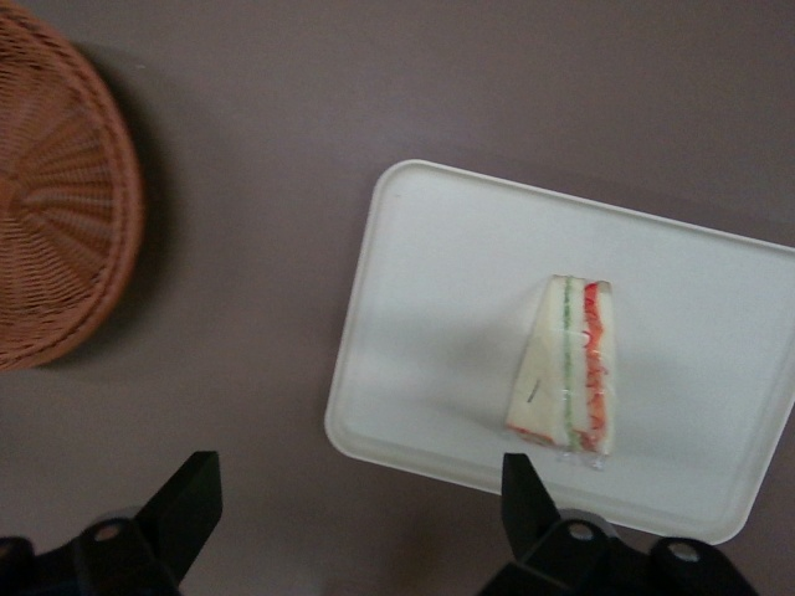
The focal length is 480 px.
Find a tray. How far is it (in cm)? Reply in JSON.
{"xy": [435, 323], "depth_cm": 41.6}
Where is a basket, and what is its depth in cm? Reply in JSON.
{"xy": [56, 200], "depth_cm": 41.1}
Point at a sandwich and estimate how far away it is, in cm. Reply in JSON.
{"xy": [565, 368], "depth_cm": 36.7}
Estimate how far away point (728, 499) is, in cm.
41.8
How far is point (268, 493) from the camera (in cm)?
45.5
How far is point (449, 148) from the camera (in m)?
0.393
